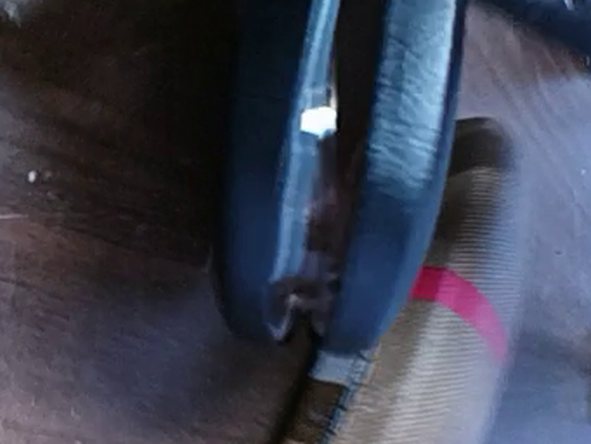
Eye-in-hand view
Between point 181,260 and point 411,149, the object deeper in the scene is point 181,260.
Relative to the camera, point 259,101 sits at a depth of 8.4 centimeters.
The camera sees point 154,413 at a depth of 11.7 centimeters.
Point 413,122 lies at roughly 8.3 centimeters from the camera.
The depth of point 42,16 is 9.7 centimeters.
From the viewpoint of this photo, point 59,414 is 10.1 centimeters away.
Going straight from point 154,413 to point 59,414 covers 2.3 centimeters.
